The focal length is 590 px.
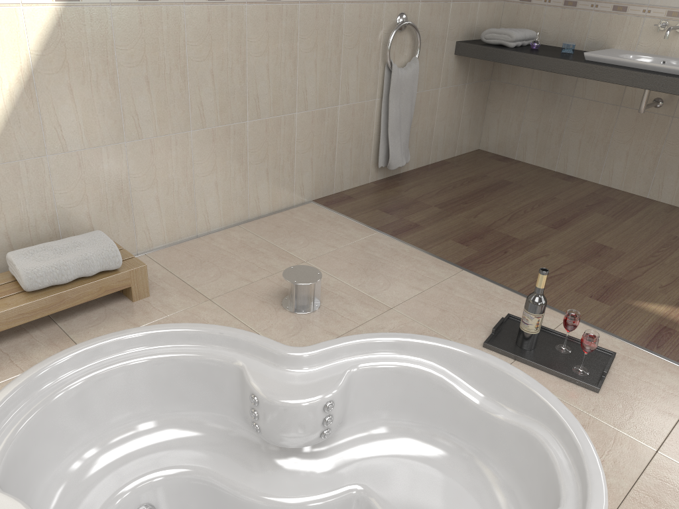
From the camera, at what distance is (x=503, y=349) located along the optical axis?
206cm

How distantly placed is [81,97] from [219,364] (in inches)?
43.3

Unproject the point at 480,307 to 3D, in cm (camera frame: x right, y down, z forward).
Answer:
(56, 21, 234)

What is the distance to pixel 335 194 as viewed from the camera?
11.0 feet

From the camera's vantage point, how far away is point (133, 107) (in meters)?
2.31

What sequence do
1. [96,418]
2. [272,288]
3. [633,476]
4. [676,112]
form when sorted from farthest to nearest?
[676,112] → [272,288] → [96,418] → [633,476]

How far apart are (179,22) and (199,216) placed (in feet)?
2.78

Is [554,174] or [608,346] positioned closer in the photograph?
[608,346]

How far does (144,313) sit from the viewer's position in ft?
7.09

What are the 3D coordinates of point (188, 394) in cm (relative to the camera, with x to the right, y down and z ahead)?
(-54, 51, 212)

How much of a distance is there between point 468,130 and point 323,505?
2.94 meters

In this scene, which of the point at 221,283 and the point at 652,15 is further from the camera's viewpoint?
the point at 652,15

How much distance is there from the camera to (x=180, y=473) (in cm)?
203

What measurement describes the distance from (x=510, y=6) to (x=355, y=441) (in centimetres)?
308

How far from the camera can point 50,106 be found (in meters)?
2.09

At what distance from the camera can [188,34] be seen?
7.77ft

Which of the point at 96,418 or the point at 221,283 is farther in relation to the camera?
the point at 221,283

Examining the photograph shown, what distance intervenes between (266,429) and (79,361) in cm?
65

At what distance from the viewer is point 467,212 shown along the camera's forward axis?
3229mm

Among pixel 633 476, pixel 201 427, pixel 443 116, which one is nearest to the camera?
pixel 633 476

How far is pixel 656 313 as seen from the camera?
7.81 ft

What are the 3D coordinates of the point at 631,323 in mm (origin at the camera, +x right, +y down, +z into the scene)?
(1144, 271, 2303)

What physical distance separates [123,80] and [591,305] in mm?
2059
